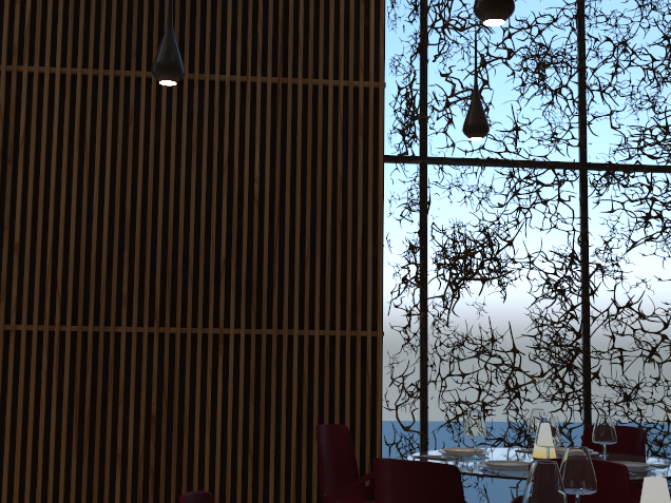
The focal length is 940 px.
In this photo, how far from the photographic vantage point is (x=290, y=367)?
6961 mm

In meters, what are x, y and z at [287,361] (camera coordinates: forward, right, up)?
(6.96, -0.36, -0.82)

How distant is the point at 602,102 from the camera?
7943mm

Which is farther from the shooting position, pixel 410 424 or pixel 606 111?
pixel 606 111

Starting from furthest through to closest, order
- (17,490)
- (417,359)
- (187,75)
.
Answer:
(417,359), (187,75), (17,490)

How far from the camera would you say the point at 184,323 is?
6901mm

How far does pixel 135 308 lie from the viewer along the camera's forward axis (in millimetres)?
6816

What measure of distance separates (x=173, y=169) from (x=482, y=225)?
2.41 metres

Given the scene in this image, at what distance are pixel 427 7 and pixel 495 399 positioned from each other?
3.25 metres

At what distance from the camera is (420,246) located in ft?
23.6

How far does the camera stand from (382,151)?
23.5 ft

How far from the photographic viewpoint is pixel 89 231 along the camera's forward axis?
689cm

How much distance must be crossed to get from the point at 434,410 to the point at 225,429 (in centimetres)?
172

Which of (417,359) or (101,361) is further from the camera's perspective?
(417,359)

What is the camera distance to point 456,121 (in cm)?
776

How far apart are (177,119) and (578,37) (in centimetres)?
325

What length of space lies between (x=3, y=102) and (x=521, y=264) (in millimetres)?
4177

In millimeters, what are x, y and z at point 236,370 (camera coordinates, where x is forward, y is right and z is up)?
(6910, -731, -883)

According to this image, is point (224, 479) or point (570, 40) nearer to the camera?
point (224, 479)

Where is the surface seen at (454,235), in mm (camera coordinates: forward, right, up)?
(7409, 937, 125)

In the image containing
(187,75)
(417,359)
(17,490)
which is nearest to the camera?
(17,490)

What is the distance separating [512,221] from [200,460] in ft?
10.3

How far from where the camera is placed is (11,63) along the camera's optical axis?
6953mm
